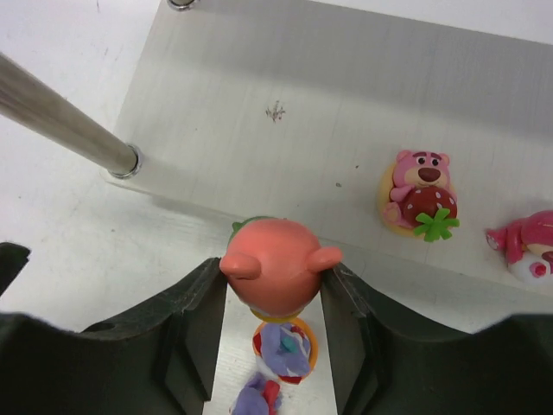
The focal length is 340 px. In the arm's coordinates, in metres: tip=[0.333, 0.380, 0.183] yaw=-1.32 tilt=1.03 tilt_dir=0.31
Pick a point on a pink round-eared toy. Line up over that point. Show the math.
Pink round-eared toy: pixel (273, 261)
Where the gripper would land: (268, 249)
Error right in the image ≈ 0.005 m
Error up in the image ≈ -0.005 m
Image right, in the arm's axes = (cos(yaw), sin(yaw)) = (cos(-1.32), sin(-1.32)) = (0.248, -0.969)
Image up, in the arm's axes = (-sin(yaw), cos(yaw)) = (0.969, 0.248)
Move = error right × image right + error up × image up = 0.005 × (0.248, -0.969) + (-0.005) × (0.969, 0.248) = (-0.004, -0.006) m
New position = tip + move = (0.333, 0.380) + (-0.004, -0.006) = (0.329, 0.374) m
Distance to move = √((-0.004)² + (-0.006)²) = 0.007 m
Lined up before the move (within 0.02 m)? 0.007 < 0.02, so yes
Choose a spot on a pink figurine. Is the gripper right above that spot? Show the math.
Pink figurine: pixel (524, 241)
Where the gripper would land: (268, 249)
Error right in the image ≈ 0.157 m
Error up in the image ≈ 0.007 m
Image right, in the arm's axes = (cos(yaw), sin(yaw)) = (cos(-1.32), sin(-1.32)) = (0.248, -0.969)
Image up, in the arm's axes = (-sin(yaw), cos(yaw)) = (0.969, 0.248)
Move = error right × image right + error up × image up = 0.157 × (0.248, -0.969) + 0.007 × (0.969, 0.248) = (0.046, -0.150) m
New position = tip + move = (0.333, 0.380) + (0.046, -0.150) = (0.379, 0.230) m
Distance to move = √(0.046² + (-0.150)²) = 0.157 m
Lined up (within 0.02 m)? 0.157 ≥ 0.02, so no
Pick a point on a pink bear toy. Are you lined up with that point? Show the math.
Pink bear toy: pixel (419, 169)
Where the gripper would land: (268, 249)
Error right in the image ≈ 0.093 m
Error up in the image ≈ 0.056 m
Image right, in the arm's axes = (cos(yaw), sin(yaw)) = (cos(-1.32), sin(-1.32)) = (0.248, -0.969)
Image up, in the arm's axes = (-sin(yaw), cos(yaw)) = (0.969, 0.248)
Move = error right × image right + error up × image up = 0.093 × (0.248, -0.969) + 0.056 × (0.969, 0.248) = (0.077, -0.076) m
New position = tip + move = (0.333, 0.380) + (0.077, -0.076) = (0.410, 0.304) m
Distance to move = √(0.077² + (-0.076)²) = 0.108 m
Lined up (within 0.02 m)? 0.108 ≥ 0.02, so no
